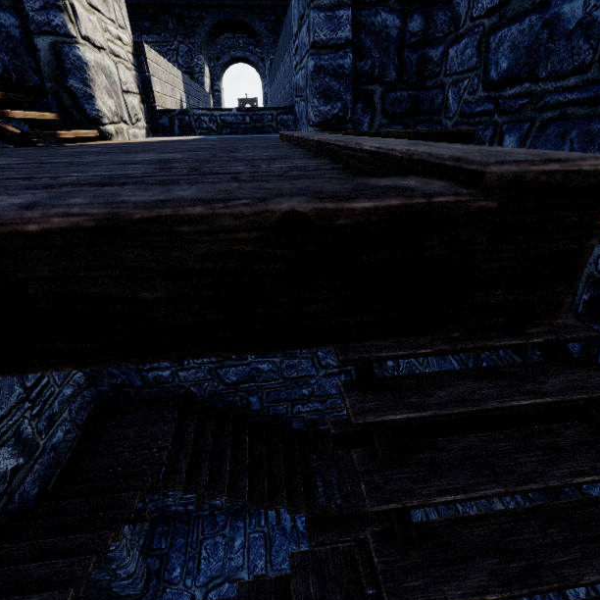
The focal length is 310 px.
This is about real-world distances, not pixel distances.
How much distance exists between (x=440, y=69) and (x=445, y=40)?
287mm

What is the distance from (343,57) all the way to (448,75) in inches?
52.0

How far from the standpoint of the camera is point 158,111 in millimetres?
5855

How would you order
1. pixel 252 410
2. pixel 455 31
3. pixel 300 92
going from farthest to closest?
pixel 252 410 > pixel 300 92 > pixel 455 31

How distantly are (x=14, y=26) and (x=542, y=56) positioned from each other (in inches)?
221

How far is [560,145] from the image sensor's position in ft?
8.37

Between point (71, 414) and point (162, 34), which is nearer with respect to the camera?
point (71, 414)

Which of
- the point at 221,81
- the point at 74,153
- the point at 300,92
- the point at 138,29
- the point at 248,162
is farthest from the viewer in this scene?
the point at 221,81

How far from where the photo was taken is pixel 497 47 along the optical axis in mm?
3097

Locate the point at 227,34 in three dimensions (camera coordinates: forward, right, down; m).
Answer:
(19.13, -4.48, -16.36)

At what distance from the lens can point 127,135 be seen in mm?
4855

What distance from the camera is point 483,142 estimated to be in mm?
3387

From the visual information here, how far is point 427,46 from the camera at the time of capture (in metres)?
4.12

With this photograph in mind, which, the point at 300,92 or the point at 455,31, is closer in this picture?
the point at 455,31

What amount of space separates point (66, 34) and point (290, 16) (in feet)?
13.6

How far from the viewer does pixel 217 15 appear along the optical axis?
41.4 feet

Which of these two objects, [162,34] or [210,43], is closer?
[162,34]

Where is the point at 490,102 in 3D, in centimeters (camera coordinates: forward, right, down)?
(324, 196, -203)

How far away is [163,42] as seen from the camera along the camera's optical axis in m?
12.9

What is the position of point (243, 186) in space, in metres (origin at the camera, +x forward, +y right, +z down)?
(0.42, -0.08, -0.15)

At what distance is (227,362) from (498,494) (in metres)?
5.34

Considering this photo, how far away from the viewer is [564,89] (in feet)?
8.14

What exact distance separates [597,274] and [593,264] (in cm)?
8
